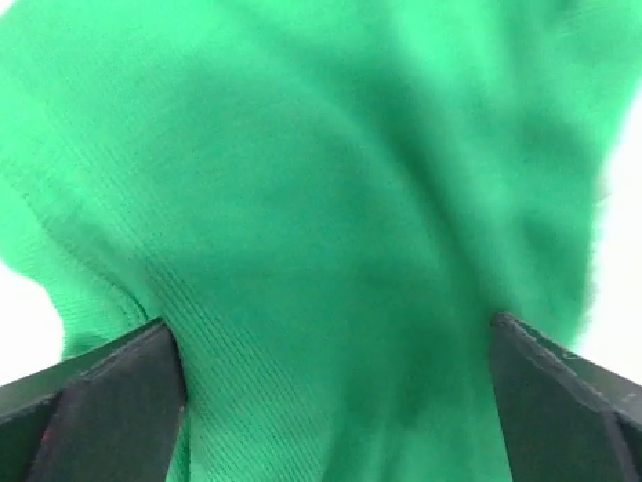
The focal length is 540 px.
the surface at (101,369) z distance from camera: 10.0 centimetres
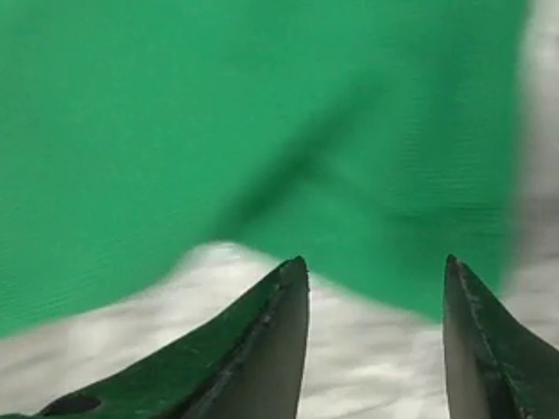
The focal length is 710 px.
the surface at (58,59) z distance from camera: 20.1 centimetres
